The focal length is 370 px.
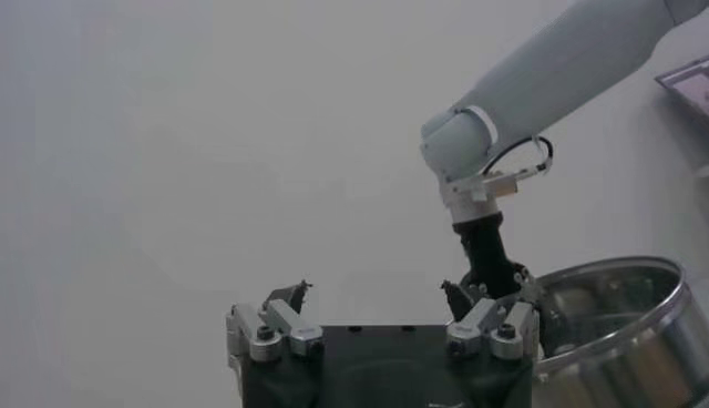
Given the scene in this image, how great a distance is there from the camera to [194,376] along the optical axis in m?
0.676

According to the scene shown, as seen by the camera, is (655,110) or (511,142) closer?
(511,142)

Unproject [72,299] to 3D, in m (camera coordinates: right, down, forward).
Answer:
(-0.528, 0.175, 0.670)

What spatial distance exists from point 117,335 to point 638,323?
2.579ft

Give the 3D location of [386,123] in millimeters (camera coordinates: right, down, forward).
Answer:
(64, -177, 791)

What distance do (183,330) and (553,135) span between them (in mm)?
922

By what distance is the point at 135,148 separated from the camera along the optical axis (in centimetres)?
70.7

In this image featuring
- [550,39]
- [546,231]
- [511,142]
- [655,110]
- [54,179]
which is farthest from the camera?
[655,110]

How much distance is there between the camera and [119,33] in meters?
0.714

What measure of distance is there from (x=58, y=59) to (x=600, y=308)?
1.022 m

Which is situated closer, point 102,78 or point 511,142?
point 511,142

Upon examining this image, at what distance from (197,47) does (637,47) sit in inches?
28.81

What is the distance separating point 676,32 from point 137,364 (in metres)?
1.534

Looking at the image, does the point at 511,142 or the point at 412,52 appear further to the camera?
the point at 412,52

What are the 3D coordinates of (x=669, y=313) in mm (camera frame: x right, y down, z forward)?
(254, 87, 293)

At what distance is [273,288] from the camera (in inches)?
28.17

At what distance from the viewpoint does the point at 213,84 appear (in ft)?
2.425

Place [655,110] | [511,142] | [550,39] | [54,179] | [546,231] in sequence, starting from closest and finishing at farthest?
1. [550,39]
2. [511,142]
3. [54,179]
4. [546,231]
5. [655,110]

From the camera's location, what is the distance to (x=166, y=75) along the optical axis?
725 millimetres

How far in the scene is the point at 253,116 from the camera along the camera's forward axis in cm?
74.8

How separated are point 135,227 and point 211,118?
0.846 feet

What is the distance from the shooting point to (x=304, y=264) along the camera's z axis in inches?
28.67

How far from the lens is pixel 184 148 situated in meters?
0.722
